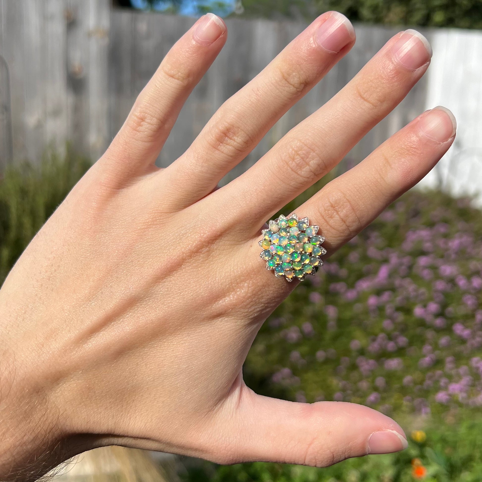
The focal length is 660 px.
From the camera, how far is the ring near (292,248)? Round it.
Approximately 24 cm.

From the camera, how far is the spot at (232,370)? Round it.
Approximately 25 cm.

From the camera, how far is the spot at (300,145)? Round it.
Approximately 25 cm.

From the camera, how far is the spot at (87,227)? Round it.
Approximately 26 cm.

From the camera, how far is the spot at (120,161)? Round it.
Approximately 26 cm.

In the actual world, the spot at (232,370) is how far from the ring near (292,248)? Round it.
Approximately 5 cm.

